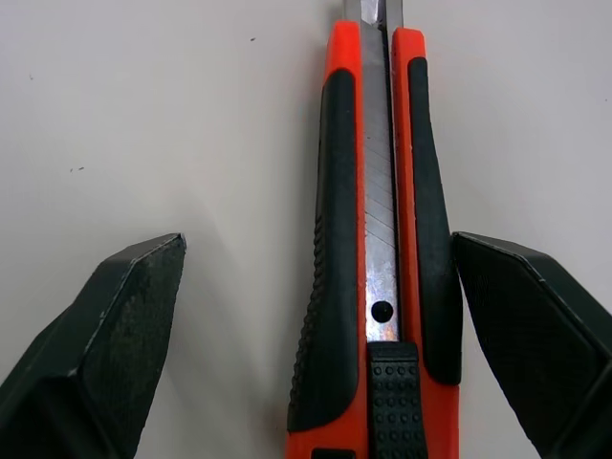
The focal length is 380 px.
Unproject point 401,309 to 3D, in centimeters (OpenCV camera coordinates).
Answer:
(2.2, 1.9, 8.8)

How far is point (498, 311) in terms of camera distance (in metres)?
0.078

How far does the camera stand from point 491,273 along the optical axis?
0.260ft

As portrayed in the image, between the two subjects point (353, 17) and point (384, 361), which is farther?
point (353, 17)

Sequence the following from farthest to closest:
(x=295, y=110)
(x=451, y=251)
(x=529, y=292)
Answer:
(x=295, y=110), (x=451, y=251), (x=529, y=292)

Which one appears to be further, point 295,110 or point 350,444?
point 295,110

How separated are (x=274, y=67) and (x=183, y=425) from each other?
0.330ft

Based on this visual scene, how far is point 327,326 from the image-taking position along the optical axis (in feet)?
0.256

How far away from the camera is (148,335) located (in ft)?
0.243

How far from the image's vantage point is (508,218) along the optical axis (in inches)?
4.20

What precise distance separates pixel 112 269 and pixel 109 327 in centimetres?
1.2

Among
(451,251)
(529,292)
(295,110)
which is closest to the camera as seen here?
(529,292)

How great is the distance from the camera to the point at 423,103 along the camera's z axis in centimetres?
10.2

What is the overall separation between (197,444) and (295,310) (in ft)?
0.125

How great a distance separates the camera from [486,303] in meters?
0.082

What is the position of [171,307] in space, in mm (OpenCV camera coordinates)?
(-32, 18, 88)

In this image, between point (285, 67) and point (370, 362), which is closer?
point (370, 362)

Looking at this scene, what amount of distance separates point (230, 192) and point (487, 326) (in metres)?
0.072

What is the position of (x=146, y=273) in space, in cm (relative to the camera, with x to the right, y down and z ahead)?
(-3.1, 0.9, 7.4)

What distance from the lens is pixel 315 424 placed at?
0.242 ft

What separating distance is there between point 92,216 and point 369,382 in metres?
0.082

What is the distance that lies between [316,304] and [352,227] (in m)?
0.019

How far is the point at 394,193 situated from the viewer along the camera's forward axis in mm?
97
